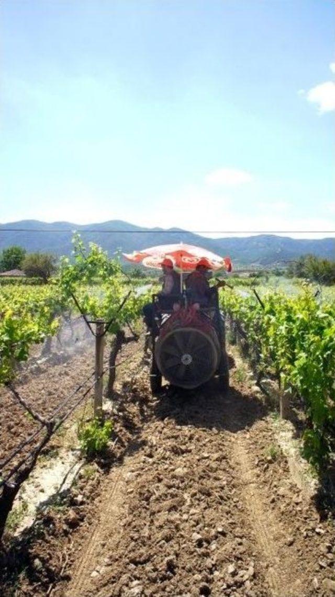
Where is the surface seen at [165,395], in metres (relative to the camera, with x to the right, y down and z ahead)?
(-0.05, 1.85, 7.96)

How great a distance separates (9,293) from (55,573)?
739 inches

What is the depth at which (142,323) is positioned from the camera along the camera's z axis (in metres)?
16.4

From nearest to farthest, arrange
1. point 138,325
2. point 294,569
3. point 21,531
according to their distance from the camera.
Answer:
point 294,569
point 21,531
point 138,325

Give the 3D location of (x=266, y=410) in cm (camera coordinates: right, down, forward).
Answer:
(170, 194, 717)

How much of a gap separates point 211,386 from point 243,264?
53.8 feet

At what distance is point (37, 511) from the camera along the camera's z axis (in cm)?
454

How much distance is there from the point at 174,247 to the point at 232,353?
5.26 m

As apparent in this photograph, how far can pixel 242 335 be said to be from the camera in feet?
39.8

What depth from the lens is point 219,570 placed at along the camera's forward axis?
3527 mm

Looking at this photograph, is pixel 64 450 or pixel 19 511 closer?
pixel 19 511

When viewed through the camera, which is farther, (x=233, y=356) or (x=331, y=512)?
(x=233, y=356)

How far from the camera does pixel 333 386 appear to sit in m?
4.35

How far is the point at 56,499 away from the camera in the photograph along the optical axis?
4.74 metres

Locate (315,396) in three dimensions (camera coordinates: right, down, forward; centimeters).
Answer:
(154, 103, 435)

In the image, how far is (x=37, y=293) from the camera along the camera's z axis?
16.8m

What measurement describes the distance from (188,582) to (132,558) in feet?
1.83

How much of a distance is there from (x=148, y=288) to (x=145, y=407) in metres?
12.2

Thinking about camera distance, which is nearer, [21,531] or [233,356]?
[21,531]

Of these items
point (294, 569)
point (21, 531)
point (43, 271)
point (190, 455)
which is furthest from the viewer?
point (43, 271)

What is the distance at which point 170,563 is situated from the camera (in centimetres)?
360

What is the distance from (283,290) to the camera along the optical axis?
45.2 ft

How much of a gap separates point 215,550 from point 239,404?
387cm
